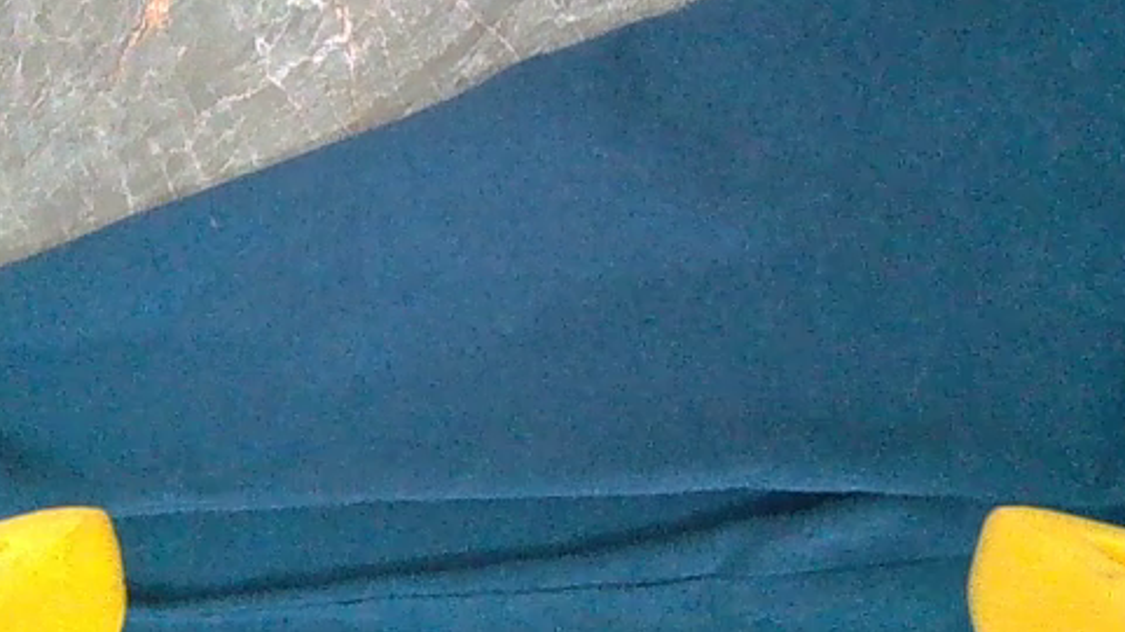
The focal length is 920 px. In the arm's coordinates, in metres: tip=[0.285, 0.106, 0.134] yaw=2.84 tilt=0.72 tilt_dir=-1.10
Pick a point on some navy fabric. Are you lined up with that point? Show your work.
Navy fabric: pixel (721, 356)
Going straight down, the gripper lands at: (835, 393)
Gap right in the image ≈ -0.025 m
Gap up in the image ≈ 0.006 m
Image right, in the arm's axes = (cos(yaw), sin(yaw)) = (cos(2.84), sin(2.84)) = (-0.955, 0.297)
Image up, in the arm's axes = (-sin(yaw), cos(yaw)) = (-0.297, -0.955)
Move = gap right × image right + gap up × image up = -0.025 × (-0.955, 0.297) + 0.006 × (-0.297, -0.955) = (0.022, -0.013) m
New position = tip + move = (0.285, 0.106) + (0.022, -0.013) = (0.307, 0.093) m
Distance to move = √(0.022² + (-0.013)²) = 0.026 m
Lined up (within 0.02 m)? 0.026 ≥ 0.02, so no
